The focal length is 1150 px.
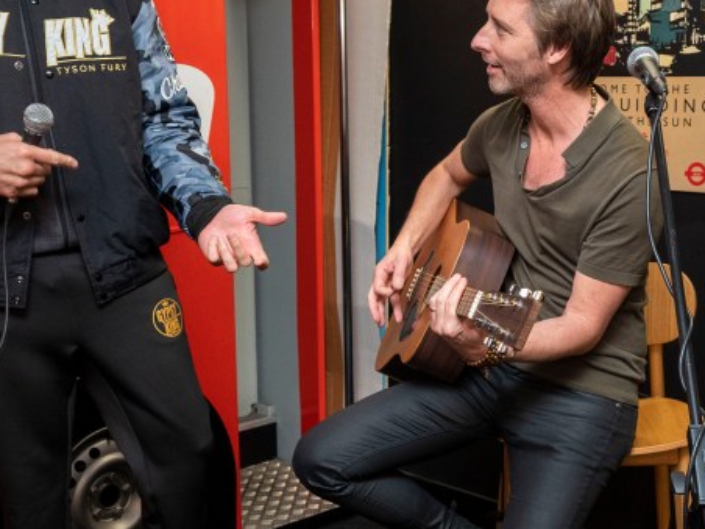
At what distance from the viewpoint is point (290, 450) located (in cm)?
365

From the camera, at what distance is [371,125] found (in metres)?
3.22

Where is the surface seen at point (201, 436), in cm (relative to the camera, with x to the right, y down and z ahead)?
(-30, 34, 230)

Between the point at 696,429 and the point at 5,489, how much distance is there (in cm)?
127

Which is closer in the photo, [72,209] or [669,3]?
[72,209]

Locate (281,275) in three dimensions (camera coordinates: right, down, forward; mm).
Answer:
(-221, 33, 3557)

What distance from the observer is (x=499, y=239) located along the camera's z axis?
2.19 meters

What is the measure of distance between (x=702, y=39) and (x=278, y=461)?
1.80m

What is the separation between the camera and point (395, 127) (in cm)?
349

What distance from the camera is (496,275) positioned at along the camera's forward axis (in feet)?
7.07

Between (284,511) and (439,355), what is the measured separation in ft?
4.17

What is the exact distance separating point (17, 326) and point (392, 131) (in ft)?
5.50

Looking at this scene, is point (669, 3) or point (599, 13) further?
point (669, 3)

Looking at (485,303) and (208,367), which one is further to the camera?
(208,367)

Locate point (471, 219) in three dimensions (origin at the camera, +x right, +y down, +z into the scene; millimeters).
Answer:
(238, -91, 2326)

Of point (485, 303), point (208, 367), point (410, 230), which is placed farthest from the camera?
point (208, 367)

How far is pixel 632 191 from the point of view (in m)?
2.03

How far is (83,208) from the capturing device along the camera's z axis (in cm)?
212

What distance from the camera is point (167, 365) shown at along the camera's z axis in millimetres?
2240

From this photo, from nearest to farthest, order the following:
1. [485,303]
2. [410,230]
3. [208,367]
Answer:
[485,303]
[410,230]
[208,367]

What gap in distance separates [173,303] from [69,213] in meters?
0.30

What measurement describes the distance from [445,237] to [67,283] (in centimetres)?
74

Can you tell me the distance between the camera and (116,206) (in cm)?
216
